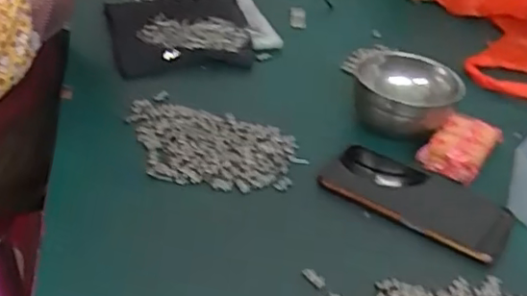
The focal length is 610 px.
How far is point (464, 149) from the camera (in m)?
0.584
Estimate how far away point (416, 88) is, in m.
0.604
